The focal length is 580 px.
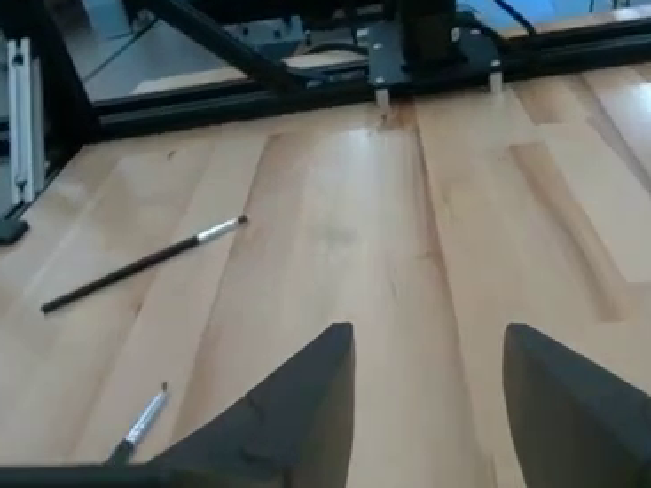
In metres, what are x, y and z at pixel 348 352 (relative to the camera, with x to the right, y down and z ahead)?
(0.004, 0.017, 0.091)

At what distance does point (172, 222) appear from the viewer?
43.2 cm

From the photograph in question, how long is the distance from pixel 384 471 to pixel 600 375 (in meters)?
0.170

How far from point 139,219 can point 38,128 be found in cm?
16.3

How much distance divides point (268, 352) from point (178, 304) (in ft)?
0.255

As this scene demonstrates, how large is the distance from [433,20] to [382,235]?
252 millimetres

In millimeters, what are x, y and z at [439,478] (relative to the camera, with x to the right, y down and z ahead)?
(45, 93, 223)

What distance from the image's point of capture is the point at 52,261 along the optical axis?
419mm

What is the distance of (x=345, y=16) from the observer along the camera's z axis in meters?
0.848

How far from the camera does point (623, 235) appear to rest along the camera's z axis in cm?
32.0

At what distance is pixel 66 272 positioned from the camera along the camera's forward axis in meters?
0.405

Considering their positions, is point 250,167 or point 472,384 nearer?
point 472,384

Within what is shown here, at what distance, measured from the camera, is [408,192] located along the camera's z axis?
0.402 m

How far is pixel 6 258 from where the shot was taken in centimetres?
43.4

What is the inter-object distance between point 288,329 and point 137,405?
82 mm

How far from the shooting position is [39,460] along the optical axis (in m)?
0.274

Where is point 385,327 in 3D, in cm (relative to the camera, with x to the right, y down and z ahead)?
(3.2, 4.4, 29.9)

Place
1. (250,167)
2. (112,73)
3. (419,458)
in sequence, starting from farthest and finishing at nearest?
(112,73) → (250,167) → (419,458)

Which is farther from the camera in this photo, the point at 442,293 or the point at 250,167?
the point at 250,167

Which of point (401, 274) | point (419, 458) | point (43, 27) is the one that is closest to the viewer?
point (419, 458)

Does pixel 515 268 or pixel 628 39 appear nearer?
pixel 515 268

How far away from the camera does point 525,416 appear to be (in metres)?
0.090

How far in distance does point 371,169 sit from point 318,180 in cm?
4.1
